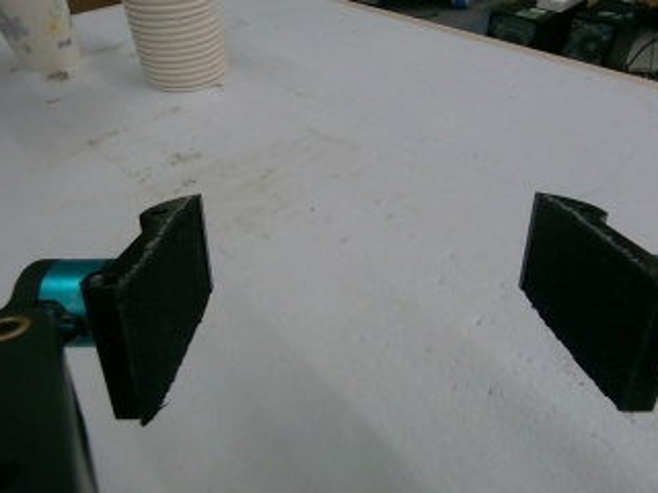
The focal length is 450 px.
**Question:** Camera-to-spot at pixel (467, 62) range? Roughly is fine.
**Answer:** About 41 cm.

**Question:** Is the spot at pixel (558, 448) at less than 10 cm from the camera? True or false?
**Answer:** False.

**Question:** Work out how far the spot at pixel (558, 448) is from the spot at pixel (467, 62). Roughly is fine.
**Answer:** About 35 cm.

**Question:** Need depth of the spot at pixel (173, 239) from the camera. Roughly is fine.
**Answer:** About 9 cm.

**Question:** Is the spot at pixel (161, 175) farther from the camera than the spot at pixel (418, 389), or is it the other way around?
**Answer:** The spot at pixel (161, 175).

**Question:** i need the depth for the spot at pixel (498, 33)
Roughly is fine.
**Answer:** About 147 cm.

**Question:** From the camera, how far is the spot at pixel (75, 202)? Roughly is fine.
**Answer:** About 27 cm.

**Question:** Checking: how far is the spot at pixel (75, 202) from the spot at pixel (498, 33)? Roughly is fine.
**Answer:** About 155 cm.

